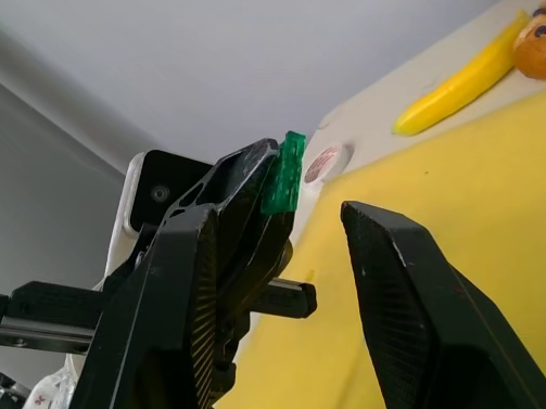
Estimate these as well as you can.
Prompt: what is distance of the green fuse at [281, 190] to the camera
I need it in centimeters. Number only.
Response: 10.0

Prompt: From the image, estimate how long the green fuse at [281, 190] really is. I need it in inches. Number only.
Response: 0.8

